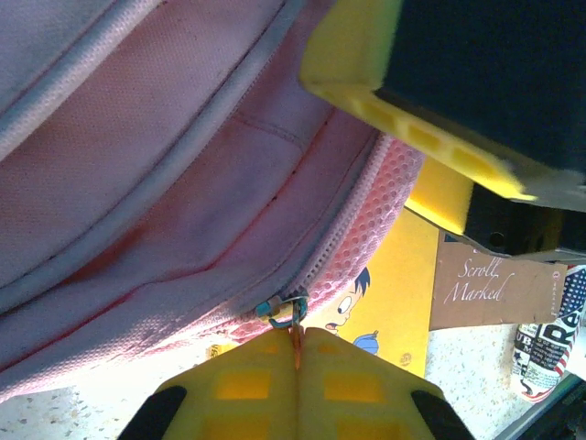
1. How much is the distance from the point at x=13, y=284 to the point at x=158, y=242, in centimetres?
4.4 cm.
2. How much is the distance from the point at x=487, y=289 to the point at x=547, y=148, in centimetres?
24.5 cm.
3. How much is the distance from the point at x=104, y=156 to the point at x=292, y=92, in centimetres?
6.4 cm.
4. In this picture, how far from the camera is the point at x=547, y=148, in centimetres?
5.3 cm.
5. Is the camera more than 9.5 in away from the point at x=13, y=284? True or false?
False.
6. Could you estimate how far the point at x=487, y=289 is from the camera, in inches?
10.4 in.
